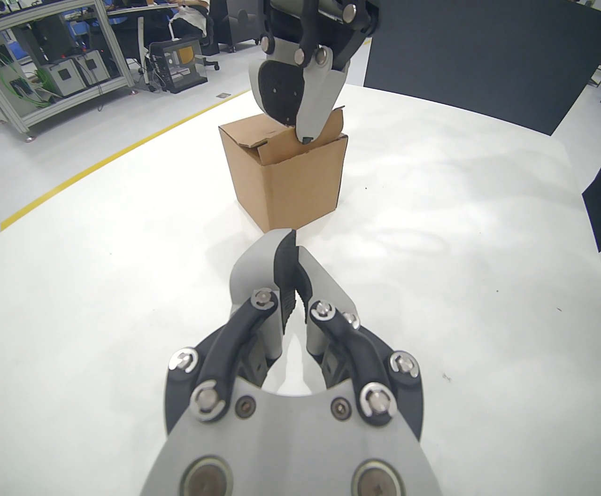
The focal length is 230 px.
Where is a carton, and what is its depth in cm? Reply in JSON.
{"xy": [286, 187], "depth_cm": 18.7}
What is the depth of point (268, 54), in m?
0.148
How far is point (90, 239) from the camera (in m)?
0.232
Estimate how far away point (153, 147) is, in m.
0.343
